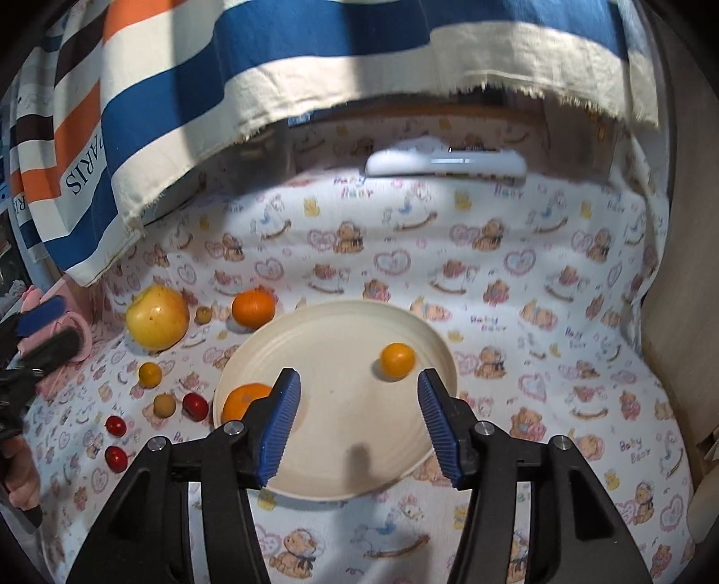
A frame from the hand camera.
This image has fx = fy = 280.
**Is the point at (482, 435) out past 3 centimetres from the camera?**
yes

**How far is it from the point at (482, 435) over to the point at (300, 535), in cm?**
14.2 centimetres

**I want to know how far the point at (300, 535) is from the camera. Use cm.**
12.5 centimetres

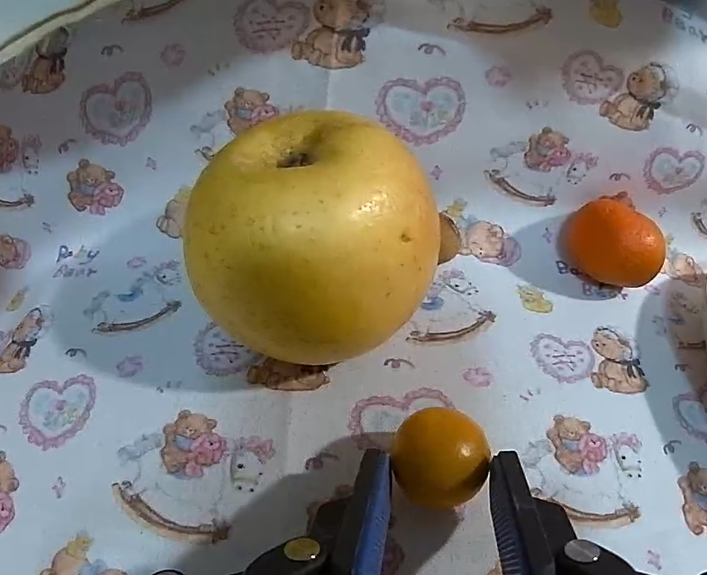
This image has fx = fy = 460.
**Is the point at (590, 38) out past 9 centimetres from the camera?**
yes

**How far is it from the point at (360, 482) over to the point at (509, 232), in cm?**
16.2 centimetres

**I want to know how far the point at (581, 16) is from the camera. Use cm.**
14.2 centimetres

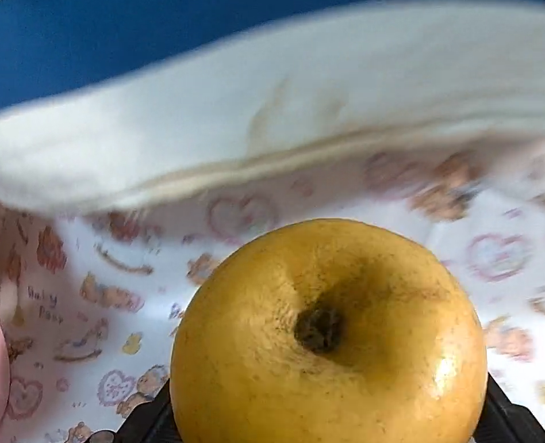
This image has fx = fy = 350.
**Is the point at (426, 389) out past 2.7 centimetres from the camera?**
yes

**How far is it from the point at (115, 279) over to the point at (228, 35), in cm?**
16.2 centimetres

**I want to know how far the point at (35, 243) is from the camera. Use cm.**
20.4 centimetres

